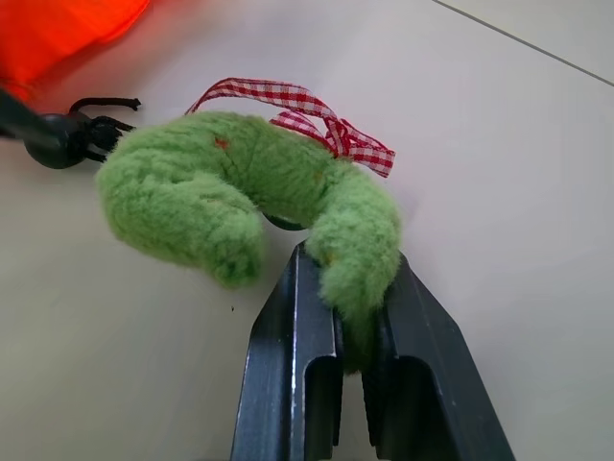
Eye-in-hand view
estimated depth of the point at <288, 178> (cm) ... 9.1
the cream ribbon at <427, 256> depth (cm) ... Cream ribbon not visible
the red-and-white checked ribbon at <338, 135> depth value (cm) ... 9.7
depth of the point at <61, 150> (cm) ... 12.0
